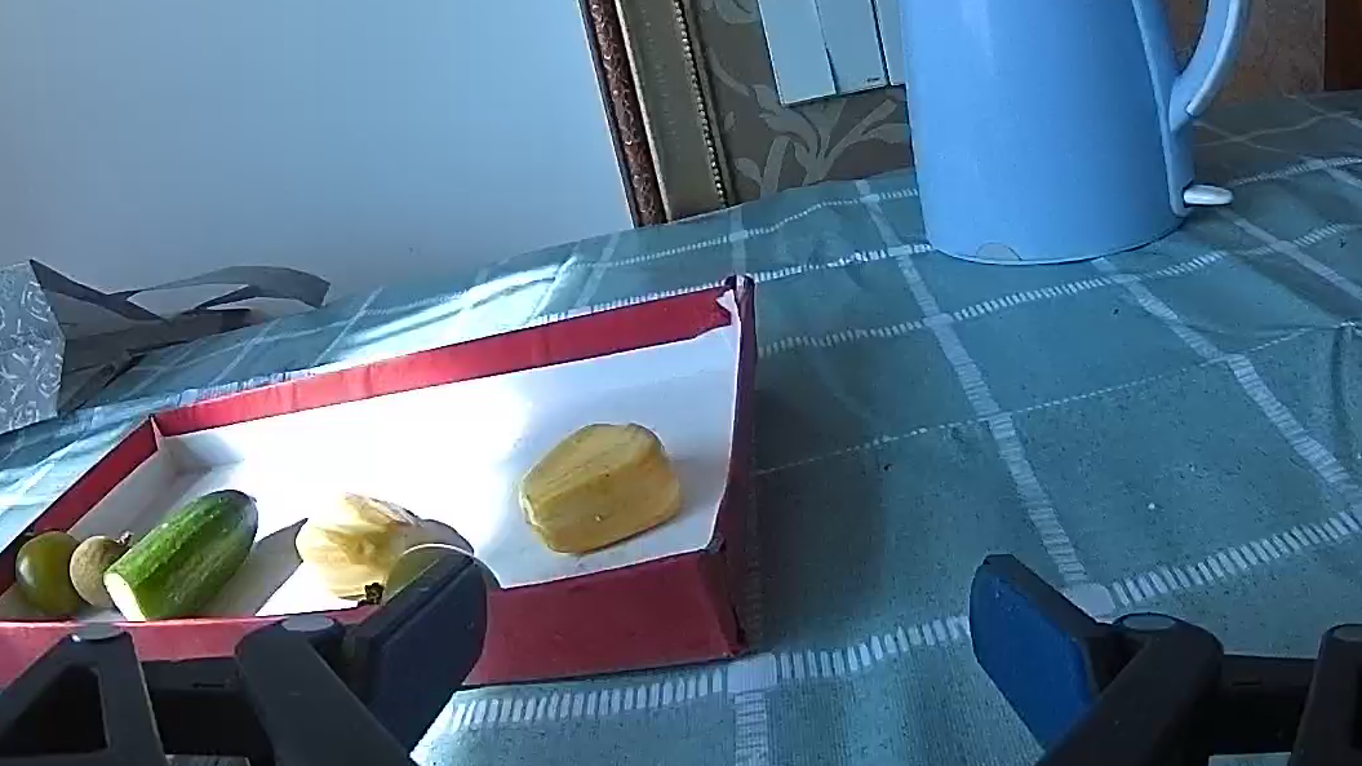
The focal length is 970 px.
If the blue kettle seen at (1050, 100) and the yellow fruit chunk seen at (606, 485) were both measured, the longer would be the blue kettle.
The side of the image the red box seen at (642, 612) must move toward to reach the blue kettle seen at (1050, 100) is the right.
Measured along the camera's axes, the move that sends the yellow fruit chunk seen at (606, 485) to where the blue kettle seen at (1050, 100) is comes to 19 centimeters right, 16 centimeters up and 14 centimeters forward.
Along the image's vertical axis, the yellow fruit chunk seen at (606, 485) is displaced from the red box seen at (642, 612) in this direction: up.
Relative to the red box seen at (642, 612), the blue kettle seen at (1050, 100) in camera depth is farther.
